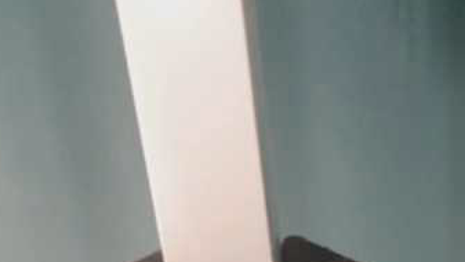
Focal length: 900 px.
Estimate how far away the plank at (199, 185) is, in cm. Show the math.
True span ~ 1.5 cm
Endpoints: (151, 193), (262, 177)
Span in the image = sqrt((262 - 151)**2 + (193 - 177)**2) = 112 px
Distance = focal length * true span / span in the image = 900 * 1.5 / 112 = 12.1 cm
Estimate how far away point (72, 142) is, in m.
0.352
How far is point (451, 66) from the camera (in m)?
0.328
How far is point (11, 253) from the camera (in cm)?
37.6
